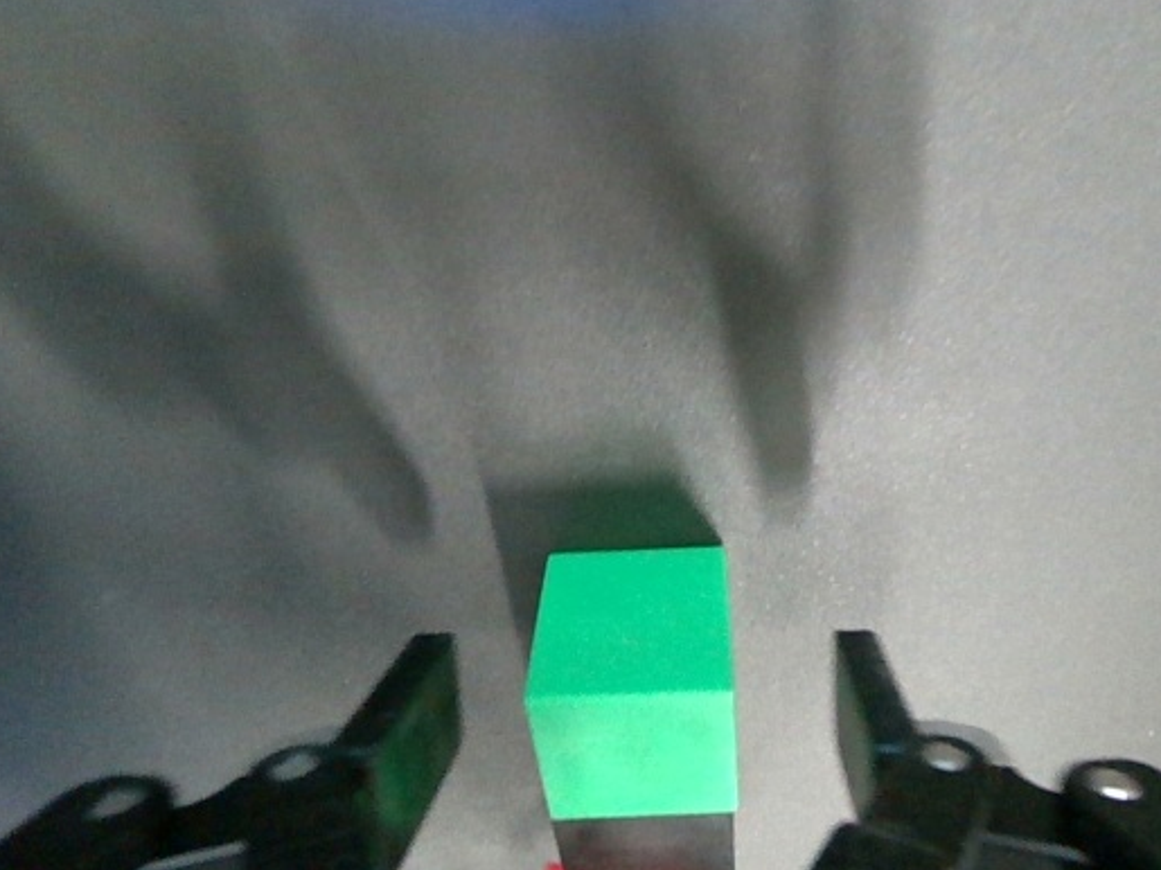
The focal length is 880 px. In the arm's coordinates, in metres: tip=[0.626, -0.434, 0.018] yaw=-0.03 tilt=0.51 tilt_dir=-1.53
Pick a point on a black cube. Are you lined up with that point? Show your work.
Black cube: at (641, 855)
Going straight down, the gripper lands at: (646, 707)
Error right in the image: about -0.002 m
Error up in the image: about -0.027 m
Image right, in the arm's axes = (cos(yaw), sin(yaw)) = (cos(-0.03), sin(-0.03)) = (1.000, -0.030)
Image up, in the arm's axes = (-sin(yaw), cos(yaw)) = (0.030, 1.000)
Move = error right * image right + error up * image up = -0.002 * (1.000, -0.030) + (-0.027) * (0.030, 1.000) = (-0.003, -0.027) m
New position = tip + move = (0.626, -0.434) + (-0.003, -0.027) = (0.623, -0.461) m
Length of the move = sqrt((-0.003)^2 + (-0.027)^2) = 0.027 m
Lined up (within 0.02 m)? 0.027 >= 0.02, so no
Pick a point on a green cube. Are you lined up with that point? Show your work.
Green cube: at (627, 675)
Going straight down, the gripper lands at: (646, 707)
Error right in the image: about -0.002 m
Error up in the image: about 0.026 m
Image right, in the arm's axes = (cos(yaw), sin(yaw)) = (cos(-0.03), sin(-0.03)) = (1.000, -0.030)
Image up, in the arm's axes = (-sin(yaw), cos(yaw)) = (0.030, 1.000)
Move = error right * image right + error up * image up = -0.002 * (1.000, -0.030) + 0.026 * (0.030, 1.000) = (-0.001, 0.026) m
New position = tip + move = (0.626, -0.434) + (-0.001, 0.026) = (0.625, -0.408) m
Length of the move = sqrt((-0.001)^2 + 0.026^2) = 0.026 m
Lined up (within 0.02 m)? 0.026 >= 0.02, so no
